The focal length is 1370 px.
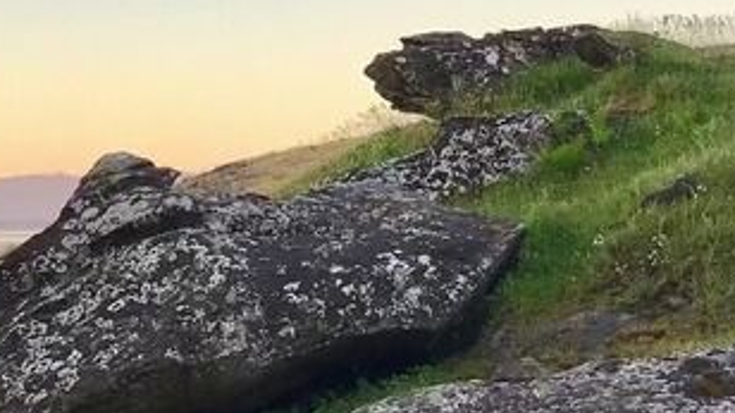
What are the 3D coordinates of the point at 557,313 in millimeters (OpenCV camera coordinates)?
(1851, 1047, 13266)

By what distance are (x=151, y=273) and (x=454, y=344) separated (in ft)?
9.64

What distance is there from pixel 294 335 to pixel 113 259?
216cm

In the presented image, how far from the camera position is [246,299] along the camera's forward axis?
12449mm

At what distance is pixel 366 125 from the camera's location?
3129cm

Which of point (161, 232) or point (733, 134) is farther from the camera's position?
point (733, 134)

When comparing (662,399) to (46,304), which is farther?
(46,304)

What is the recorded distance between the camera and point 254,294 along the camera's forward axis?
12516 mm

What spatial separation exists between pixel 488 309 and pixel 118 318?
12.0 feet

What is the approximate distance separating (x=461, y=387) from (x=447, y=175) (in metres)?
9.48

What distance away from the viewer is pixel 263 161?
104 ft

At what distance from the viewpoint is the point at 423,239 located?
1378 cm

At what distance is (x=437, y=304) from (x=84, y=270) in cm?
343

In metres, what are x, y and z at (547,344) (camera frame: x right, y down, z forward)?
(1.67, 1.28, 12.58)

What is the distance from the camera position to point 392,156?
76.0 feet

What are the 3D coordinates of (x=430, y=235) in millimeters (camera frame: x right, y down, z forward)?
(645, 291, 13941)

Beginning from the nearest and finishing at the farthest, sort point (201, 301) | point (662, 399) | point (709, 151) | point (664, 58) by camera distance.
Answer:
point (662, 399), point (201, 301), point (709, 151), point (664, 58)

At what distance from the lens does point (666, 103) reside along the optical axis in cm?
2130

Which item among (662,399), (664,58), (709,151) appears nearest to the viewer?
(662,399)

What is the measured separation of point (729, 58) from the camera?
960 inches

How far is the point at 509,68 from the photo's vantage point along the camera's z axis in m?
24.6

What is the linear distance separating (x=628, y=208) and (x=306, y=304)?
4.58 meters
